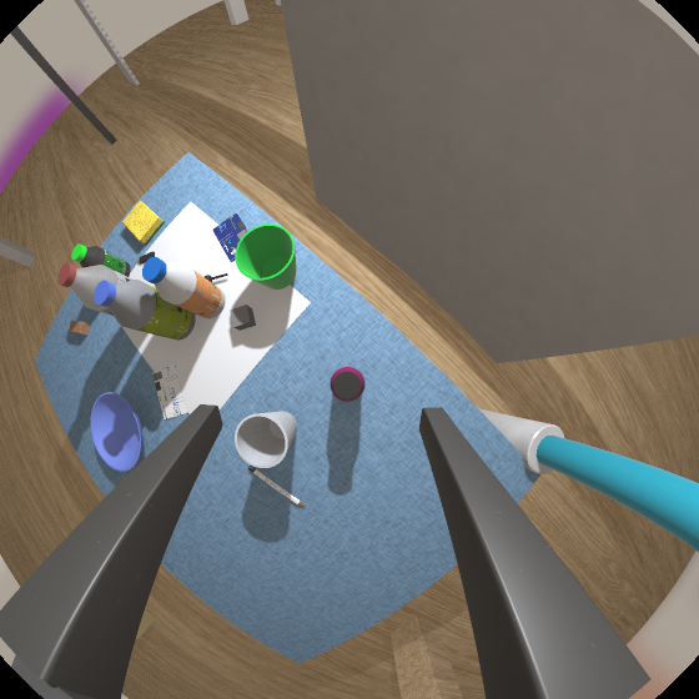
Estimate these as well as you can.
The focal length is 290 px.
Give me the direct distance from the cube at (x=242, y=317) to the bottle at (x=347, y=383). Report lengths in cm. Round it. Answer in a sentence.
They're about 20 centimetres apart.
What depth does the camera see the spot at (x=240, y=317) at (cm)? Round it. Tell me briefly.
Estimated at 41 centimetres.
How far back from the lens is the cup at (x=265, y=437) (cm)? Round it. Tell me briefly.
39 centimetres.
Estimate the distance that separates the spot at (x=35, y=331) and the spot at (x=333, y=436). Report lengths in cm. Round it. Tell me briefly.
213 centimetres or so.
How long would a straight line from the card at (x=170, y=392) to the cup at (x=265, y=437) be (cm)? Round it. Answer in a sentence.
My estimate is 20 centimetres.
how much deeper in the frame is the cube at (x=242, y=317) than the bottle at (x=347, y=383)
Report lengths in cm. Round it. Answer in a sentence.
The cube at (x=242, y=317) sits 10 centimetres further back.
